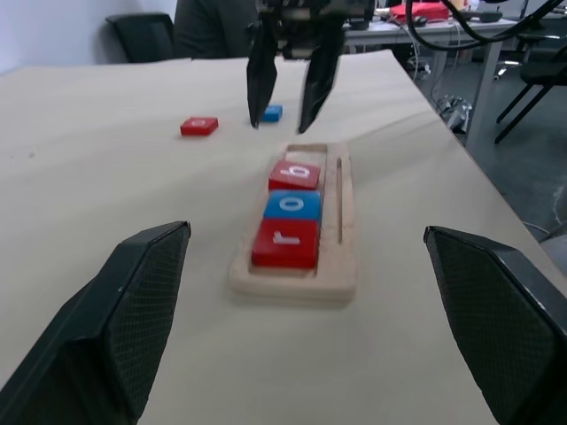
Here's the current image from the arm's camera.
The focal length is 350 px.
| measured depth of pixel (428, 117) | 35.8 cm |
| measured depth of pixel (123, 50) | 103.0 cm |
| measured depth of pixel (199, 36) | 92.5 cm |
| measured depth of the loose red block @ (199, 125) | 32.7 cm |
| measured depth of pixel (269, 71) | 24.4 cm |
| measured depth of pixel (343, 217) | 19.2 cm |
